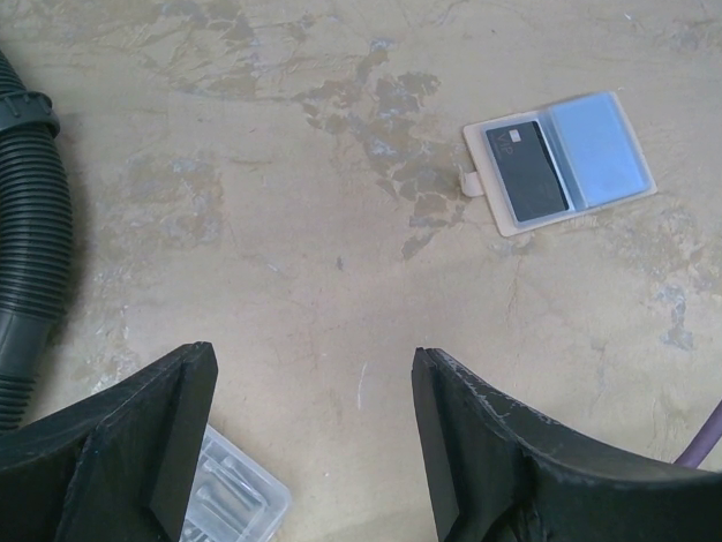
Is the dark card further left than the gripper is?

No

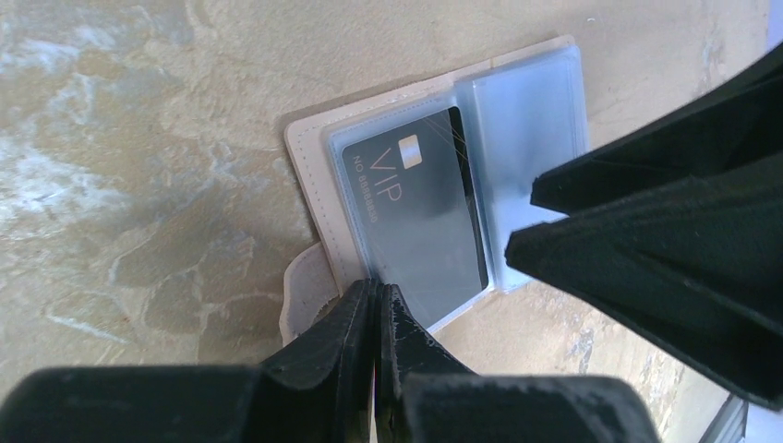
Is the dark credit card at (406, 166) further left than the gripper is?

No

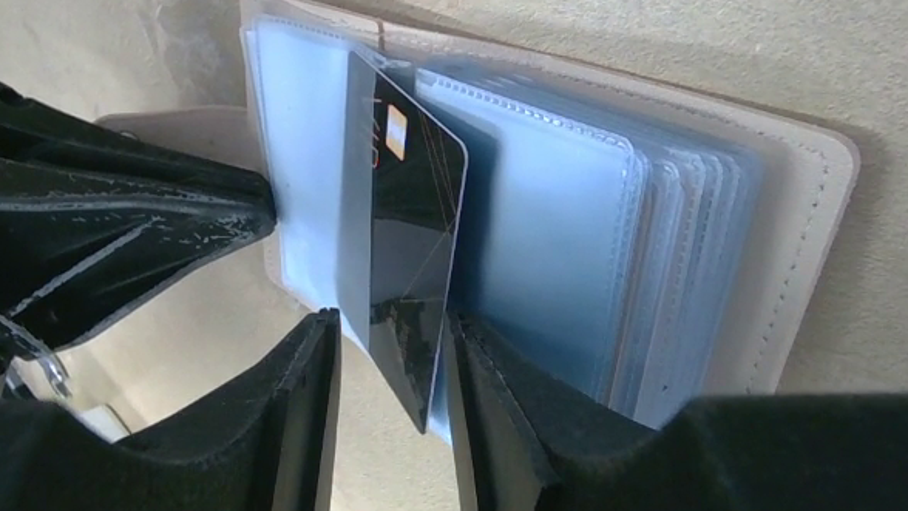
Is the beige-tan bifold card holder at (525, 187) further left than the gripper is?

No

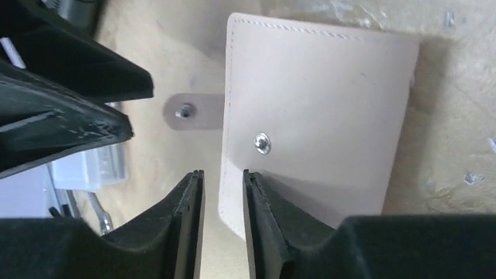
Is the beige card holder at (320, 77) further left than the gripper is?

No

